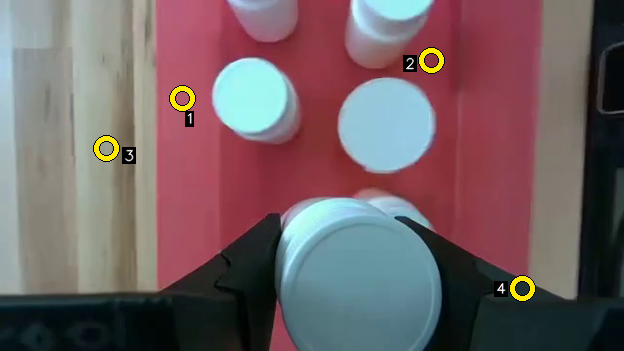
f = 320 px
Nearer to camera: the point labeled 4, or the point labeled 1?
the point labeled 4
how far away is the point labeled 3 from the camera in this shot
I'd say 8.8 in.
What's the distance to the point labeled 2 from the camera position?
Roughly 8.5 in from the viewpoint.
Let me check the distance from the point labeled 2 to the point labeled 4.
Looks like 7.5 in.
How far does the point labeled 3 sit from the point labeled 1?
The distance is about 3.7 in.
